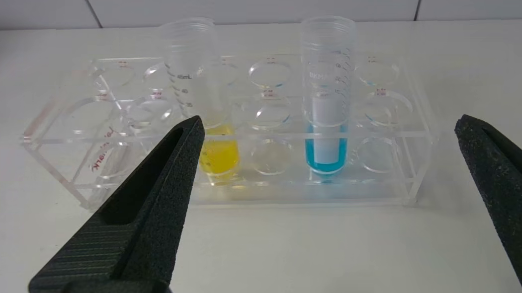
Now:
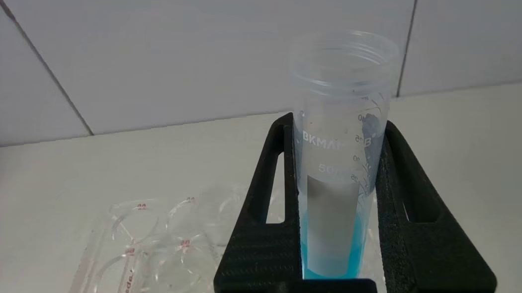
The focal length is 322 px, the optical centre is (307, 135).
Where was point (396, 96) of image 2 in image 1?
[414, 20]
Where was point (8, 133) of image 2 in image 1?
[20, 16]
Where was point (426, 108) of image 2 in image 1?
[441, 34]
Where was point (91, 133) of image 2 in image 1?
[100, 26]
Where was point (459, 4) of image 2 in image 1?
out of view
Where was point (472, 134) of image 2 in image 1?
[486, 62]
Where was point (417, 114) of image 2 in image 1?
[430, 39]
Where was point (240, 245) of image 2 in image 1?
on the gripper
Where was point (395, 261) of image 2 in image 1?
on the gripper
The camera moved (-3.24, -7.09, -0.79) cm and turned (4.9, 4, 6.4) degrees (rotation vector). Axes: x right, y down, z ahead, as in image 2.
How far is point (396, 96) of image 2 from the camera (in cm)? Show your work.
Same point in image 1: (414, 20)
Lens distortion: small
With the camera's turn undone = (414, 20) rotated by (-4.9, -4, -6.4) degrees = (376, 43)
Disparity in y = 43 − 96 = -53 px
Pixels from centre = 43 − 135 = -92 px
Depth = (focal length × move down − pixels from centre × move ahead) ÷ disparity = (322 × (-7.09) − (-92) × (-0.79)) ÷ (-53) = (-2282.98 − 72.68) ÷ (-53) = -2355.66 ÷ (-53) = 44.4 cm
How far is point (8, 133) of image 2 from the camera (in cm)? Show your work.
Same point in image 1: (20, 16)
Lens distortion: small
With the camera's turn undone = (20, 16) rotated by (-4.9, -4, -6.4) degrees = (-26, 74)
Disparity in y = 74 − 133 = -59 px
Pixels from centre = 74 − 135 = -61 px
Depth = (focal length × move down − pixels from centre × move ahead) ÷ disparity = (322 × (-7.09) − (-61) × (-0.79)) ÷ (-59) = (-2282.98 − 48.19) ÷ (-59) = -2331.17 ÷ (-59) = 39.5 cm
